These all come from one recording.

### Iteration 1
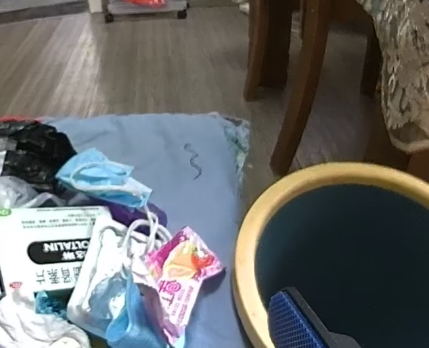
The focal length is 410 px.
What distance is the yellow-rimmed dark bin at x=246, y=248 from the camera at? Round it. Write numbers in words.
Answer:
Thirty-two centimetres.
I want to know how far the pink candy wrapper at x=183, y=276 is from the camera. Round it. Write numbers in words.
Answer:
Twenty-eight centimetres.
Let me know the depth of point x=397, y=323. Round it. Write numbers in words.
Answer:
Forty-four centimetres.
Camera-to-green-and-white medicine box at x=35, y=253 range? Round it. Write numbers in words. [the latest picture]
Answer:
Twenty-seven centimetres.
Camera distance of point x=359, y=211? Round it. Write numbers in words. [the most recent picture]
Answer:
Forty-two centimetres.

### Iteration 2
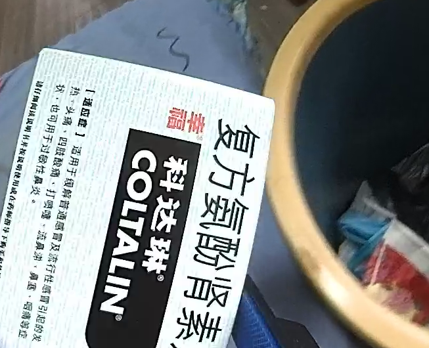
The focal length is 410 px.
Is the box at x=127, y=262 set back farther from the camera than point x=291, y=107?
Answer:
Nope.
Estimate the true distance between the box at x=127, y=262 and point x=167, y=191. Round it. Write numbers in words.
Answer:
Two centimetres.
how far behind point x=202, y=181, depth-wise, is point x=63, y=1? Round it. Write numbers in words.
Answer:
Eighty-three centimetres.

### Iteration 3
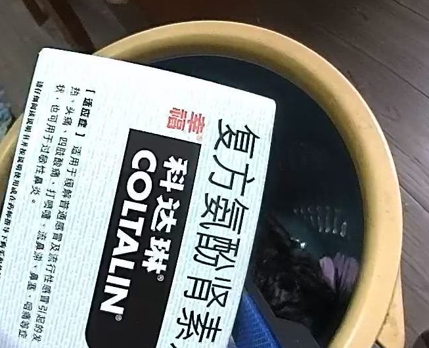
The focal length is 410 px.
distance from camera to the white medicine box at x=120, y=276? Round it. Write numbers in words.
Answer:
Ten centimetres.
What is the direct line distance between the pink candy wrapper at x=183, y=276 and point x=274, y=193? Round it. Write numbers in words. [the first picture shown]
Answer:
Thirteen centimetres.
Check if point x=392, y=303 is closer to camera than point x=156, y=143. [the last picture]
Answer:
Nope.
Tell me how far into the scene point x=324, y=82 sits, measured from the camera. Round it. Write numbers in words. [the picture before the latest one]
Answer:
Twenty-seven centimetres.
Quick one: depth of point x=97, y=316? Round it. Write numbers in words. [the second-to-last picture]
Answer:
Ten centimetres.
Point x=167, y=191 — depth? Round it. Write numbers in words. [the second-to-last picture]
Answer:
Eleven centimetres.
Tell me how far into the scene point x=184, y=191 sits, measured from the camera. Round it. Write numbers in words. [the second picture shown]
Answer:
Eleven centimetres.
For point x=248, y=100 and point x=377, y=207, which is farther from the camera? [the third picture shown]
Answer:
Point x=377, y=207.
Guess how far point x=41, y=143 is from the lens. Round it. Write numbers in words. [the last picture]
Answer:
Ten centimetres.
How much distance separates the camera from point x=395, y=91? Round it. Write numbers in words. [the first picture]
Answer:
Forty-two centimetres.
